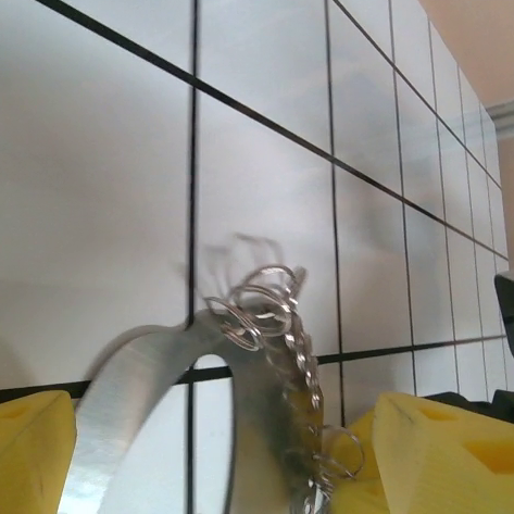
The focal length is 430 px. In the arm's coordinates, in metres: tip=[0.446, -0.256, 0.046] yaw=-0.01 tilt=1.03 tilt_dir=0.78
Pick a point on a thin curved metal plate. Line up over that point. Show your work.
Thin curved metal plate: pixel (138, 373)
Going straight down, the gripper lands at: (123, 397)
Offset right in the picture: about 0.005 m
Offset up in the picture: about 0.007 m
Picture right, in the arm's axes = (cos(yaw), sin(yaw)) = (cos(-0.01), sin(-0.01)) = (1.000, -0.010)
Picture up, in the arm's axes = (-sin(yaw), cos(yaw)) = (0.010, 1.000)
Move = offset right * picture right + offset up * picture up = 0.005 * (1.000, -0.010) + 0.007 * (0.010, 1.000) = (0.005, 0.007) m
Goal = tip + move = (0.446, -0.256) + (0.005, 0.007) = (0.451, -0.249) m
Length of the move = sqrt(0.005^2 + 0.007^2) = 0.009 m
Lined up to begin with (within 0.02 m)? 0.009 < 0.02, so yes
